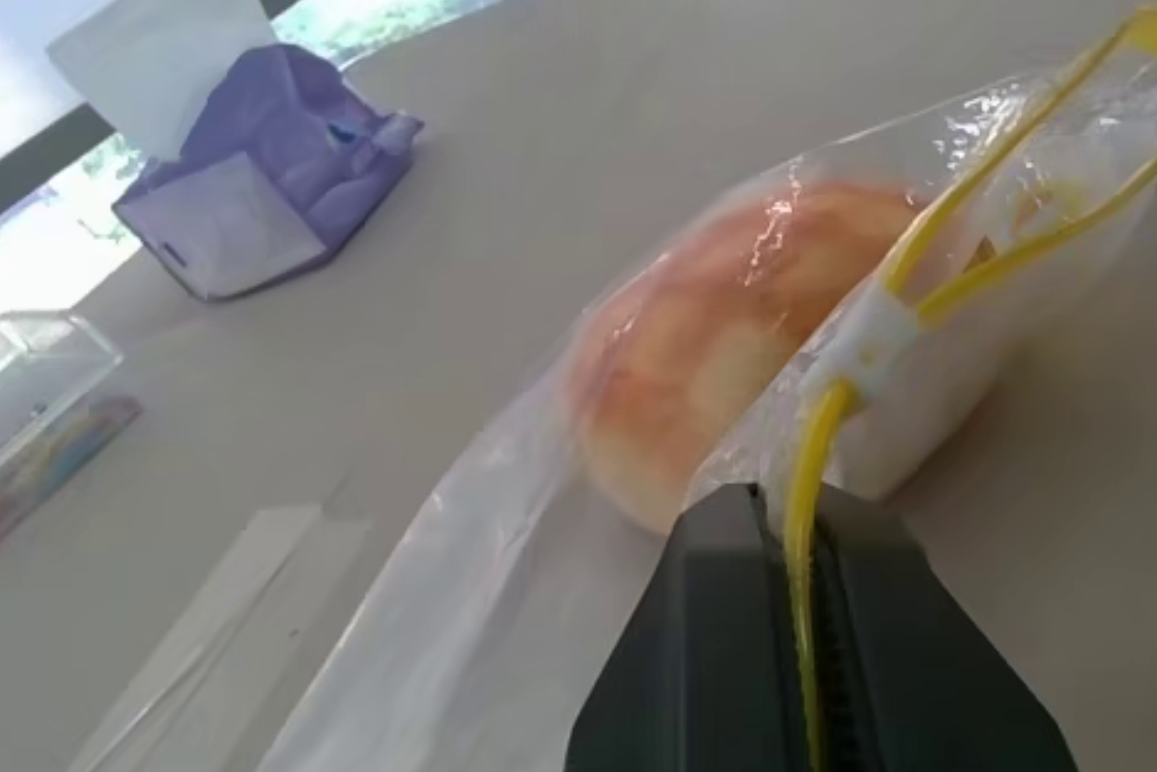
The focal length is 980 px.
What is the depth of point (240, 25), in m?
0.463
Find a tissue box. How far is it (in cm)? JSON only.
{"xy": [289, 161], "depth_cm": 42.1}
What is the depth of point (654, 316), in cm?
18.9
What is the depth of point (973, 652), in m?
0.068
